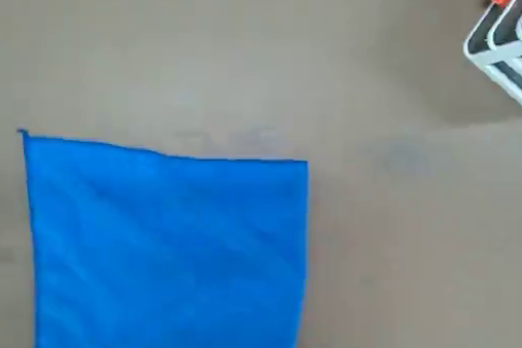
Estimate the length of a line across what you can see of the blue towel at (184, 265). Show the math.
Real size ≈ 37.1 cm
Edges: (35, 265), (305, 265)
Apparent size = 305 − 35 = 270 px
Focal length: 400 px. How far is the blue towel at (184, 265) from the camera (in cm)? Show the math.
Depth = focal length × real size ÷ apparent size = 400 × 37.1 ÷ 270 = 55.0 cm
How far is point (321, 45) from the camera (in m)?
0.515
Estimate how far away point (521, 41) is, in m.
0.451
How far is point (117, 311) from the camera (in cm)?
56.2
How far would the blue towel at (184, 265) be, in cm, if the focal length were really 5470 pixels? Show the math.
Depth = focal length × real size ÷ apparent size = 5470 × 37.1 ÷ 270 = 751.6 cm
